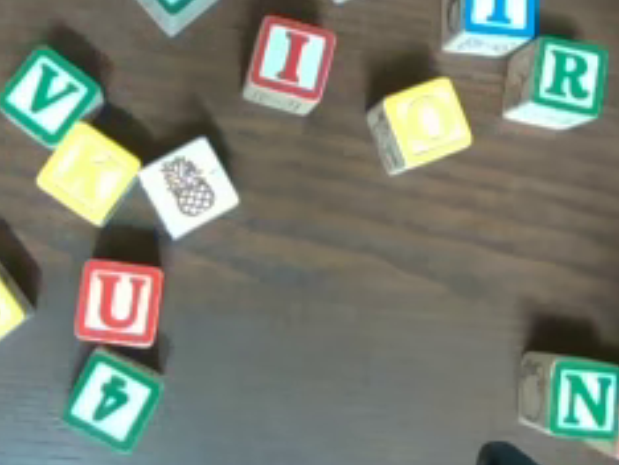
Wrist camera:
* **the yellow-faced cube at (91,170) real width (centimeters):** 3
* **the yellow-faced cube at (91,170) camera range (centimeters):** 33
